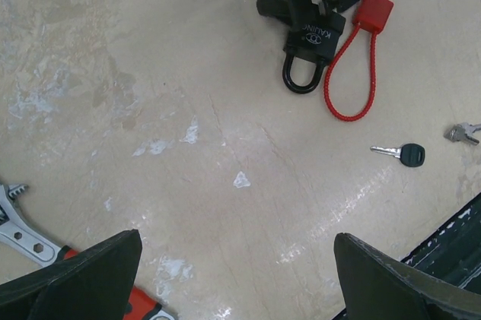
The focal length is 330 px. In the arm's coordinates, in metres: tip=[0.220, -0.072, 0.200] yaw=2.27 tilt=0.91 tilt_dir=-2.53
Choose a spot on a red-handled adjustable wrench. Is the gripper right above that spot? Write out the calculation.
Red-handled adjustable wrench: at (2, 220)
Spot straight below the gripper: (221, 220)
Error right in the picture ≈ -0.199 m
Error up in the picture ≈ 0.000 m
Picture right, in the arm's axes = (cos(yaw), sin(yaw)) = (cos(2.27), sin(2.27)) = (-0.644, 0.765)
Picture up, in the arm's axes = (-sin(yaw), cos(yaw)) = (-0.765, -0.644)
Move = error right × picture right + error up × picture up = -0.199 × (-0.644, 0.765) + 0.000 × (-0.765, -0.644) = (0.128, -0.152) m
Target = tip + move = (0.220, -0.072) + (0.128, -0.152) = (0.348, -0.224) m
Length of the move = √(0.128² + (-0.152)²) = 0.199 m
Lined up (within 0.02 m)? 0.199 ≥ 0.02, so no
